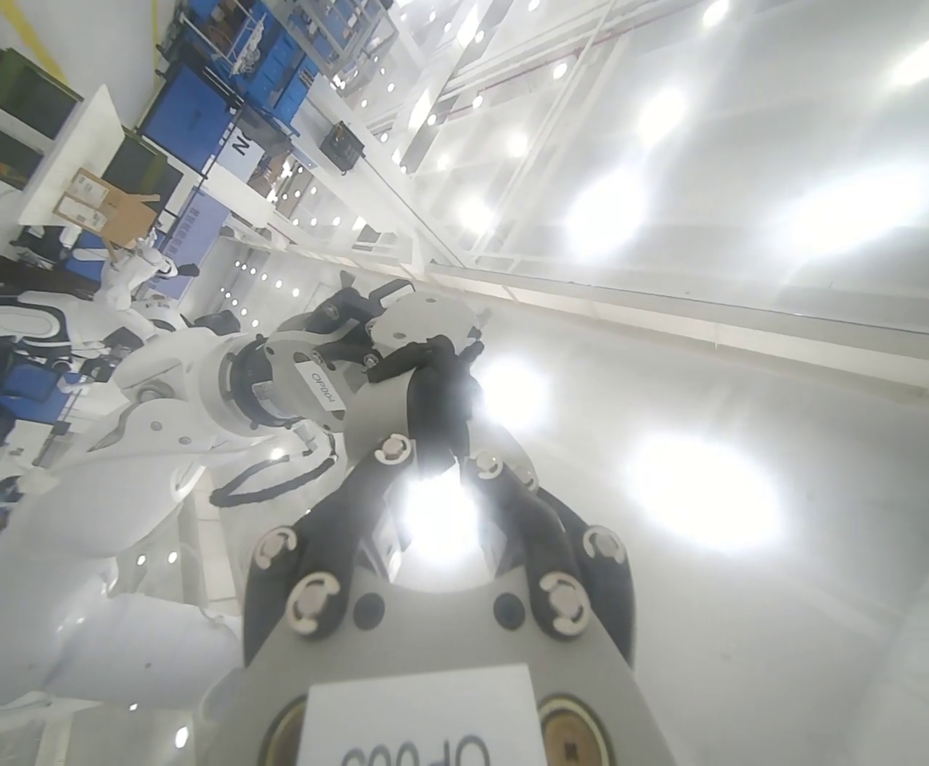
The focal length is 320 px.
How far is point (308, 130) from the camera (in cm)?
504.9
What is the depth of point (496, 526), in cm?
8.4
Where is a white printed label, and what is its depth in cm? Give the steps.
Pixel: (479, 717)
Endpoints: (305, 715), (537, 715)
Apparent span = 537 − 305 = 232 px
True span ≈ 3.3 cm
Depth = focal length × true span ÷ apparent span = 320 × 3.3 ÷ 232 = 4.6 cm
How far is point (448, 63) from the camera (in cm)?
561.4
